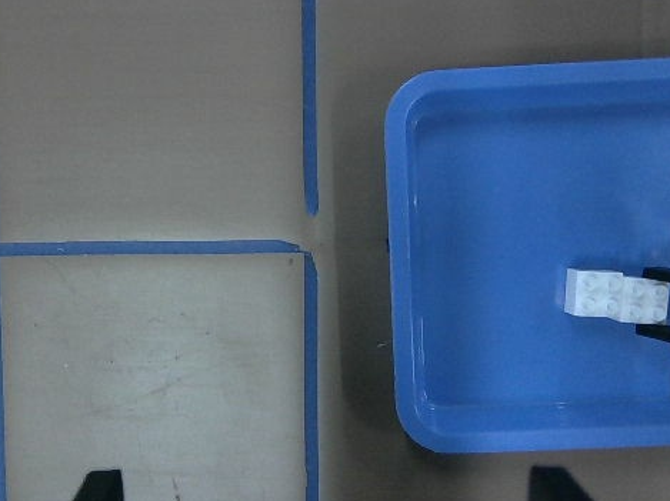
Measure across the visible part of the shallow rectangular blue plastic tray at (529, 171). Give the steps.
Physical size ≈ 26.4 cm
Opposite edges: (557, 64), (572, 448)
Size in the image = √((572 − 557)² + (448 − 64)²) = 384 px
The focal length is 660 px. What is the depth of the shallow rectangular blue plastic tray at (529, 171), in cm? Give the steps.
Depth = focal length × physical size / size in the image = 660 × 26.4 / 384 = 45.4 cm
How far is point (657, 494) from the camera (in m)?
0.492
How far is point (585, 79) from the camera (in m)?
0.443
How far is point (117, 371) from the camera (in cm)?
50.3
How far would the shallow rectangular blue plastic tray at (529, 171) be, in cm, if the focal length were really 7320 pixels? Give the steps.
Depth = focal length × physical size / size in the image = 7320 × 26.4 / 384 = 503.2 cm
